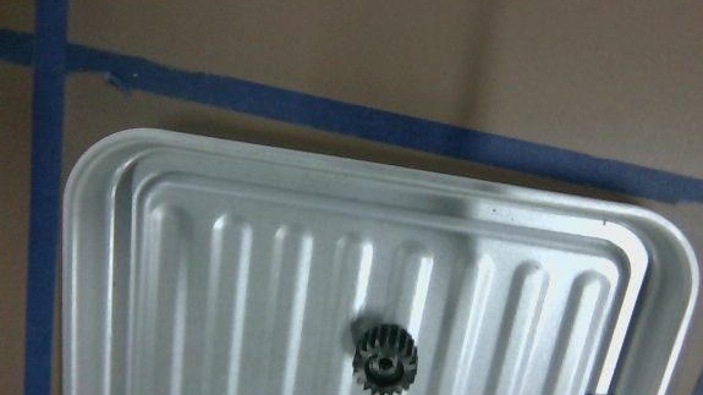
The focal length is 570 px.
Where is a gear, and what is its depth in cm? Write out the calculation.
Position in the image: (385, 356)
Edges: (385, 324), (385, 394)
Size in the image = 394 - 324 = 70 px
Physical size ≈ 2.3 cm
Distance = focal length * physical size / size in the image = 570 * 2.3 / 70 = 18.7 cm
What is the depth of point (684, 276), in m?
0.188
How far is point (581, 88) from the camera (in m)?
0.176
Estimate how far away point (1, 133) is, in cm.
18.2
